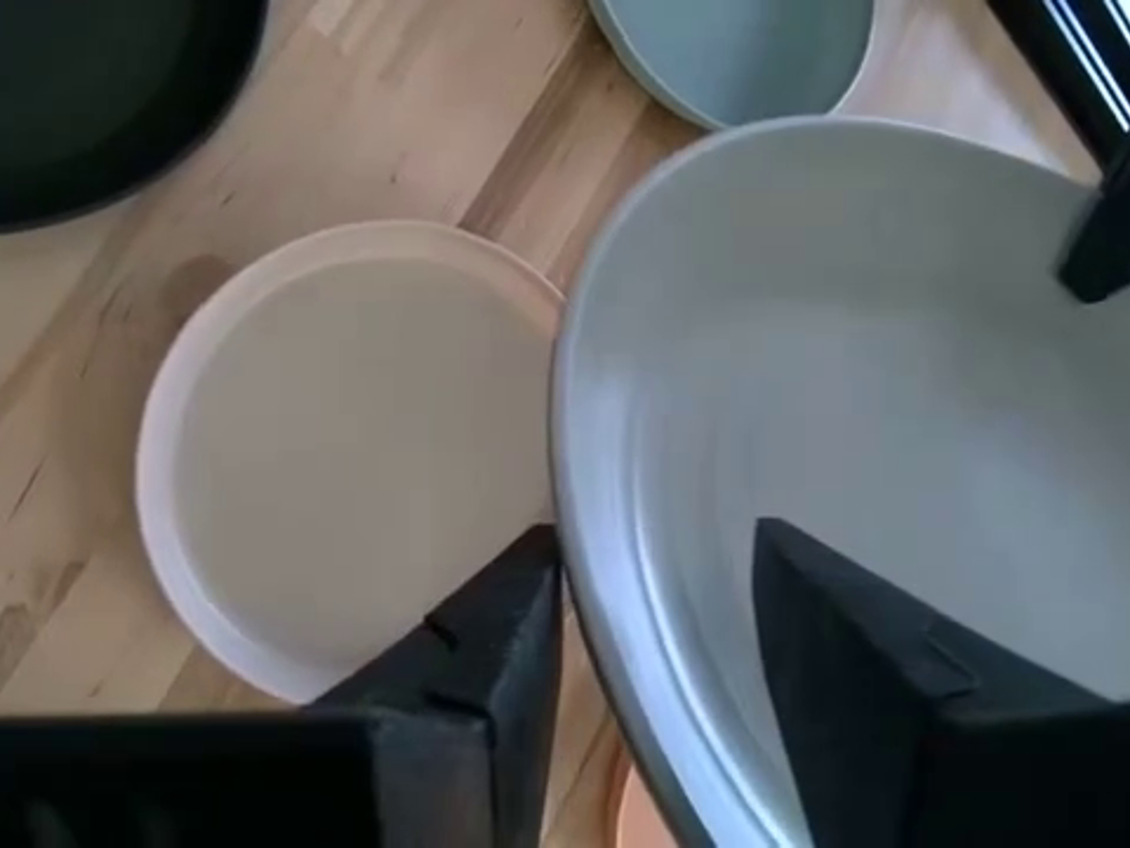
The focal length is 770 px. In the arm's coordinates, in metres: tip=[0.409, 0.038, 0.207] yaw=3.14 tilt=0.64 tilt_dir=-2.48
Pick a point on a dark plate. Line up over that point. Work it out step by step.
Dark plate: pixel (17, 107)
Where the gripper would land: (341, 481)
Gap right in the picture ≈ -0.102 m
Gap up in the picture ≈ 0.120 m
Picture right, in the arm's axes = (cos(yaw), sin(yaw)) = (cos(3.14), sin(3.14)) = (-1.000, 0.002)
Picture up, in the arm's axes = (-sin(yaw), cos(yaw)) = (-0.002, -1.000)
Move = gap right · picture right + gap up · picture up = -0.102 · (-1.000, 0.002) + 0.120 · (-0.002, -1.000) = (0.102, -0.120) m
New position = tip + move = (0.409, 0.038) + (0.102, -0.120) = (0.511, -0.082) m
Distance to move = √(0.102² + (-0.120)²) = 0.157 m
Lined up before the move (within 0.02 m)? 0.157 ≥ 0.02, so no
